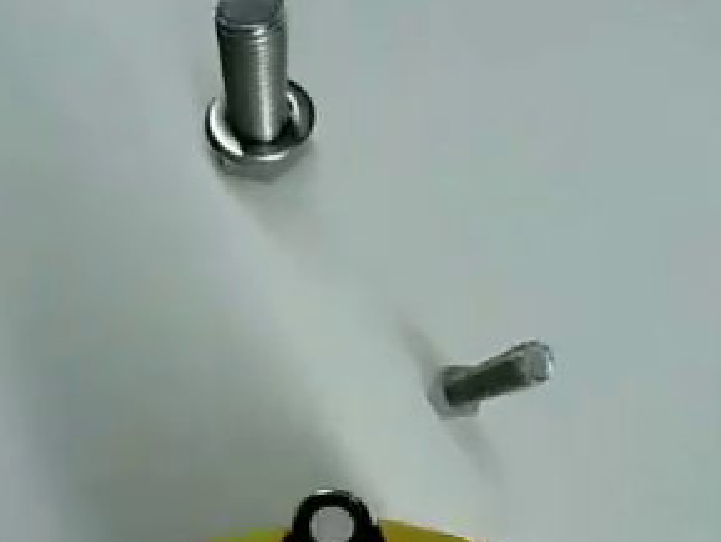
The point located at (333,525) vs the point at (712,473): is the first one nearer the camera? Answer in JSON.
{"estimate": true}
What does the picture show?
Two metal bolts with threaded shafts stand on a pale surface, with a yellow and black object partly visible at the bottom edge.
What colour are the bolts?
Silvery grey
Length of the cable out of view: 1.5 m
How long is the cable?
The cable is 1.5 m long.
Please determine how far apart the small stud located at (495,375) and the large threaded stud located at (255,73) are. Measure in centimetres. Answer in JSON.
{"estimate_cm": 10.3}
Does the gap between the lens and the point at (432,328) exceed 7.1 centimetres? Answer in JSON.
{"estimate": true}
What is the distance between the camera and the small stud located at (495,375), in centimetres? Answer in JSON.
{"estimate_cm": 12.3}
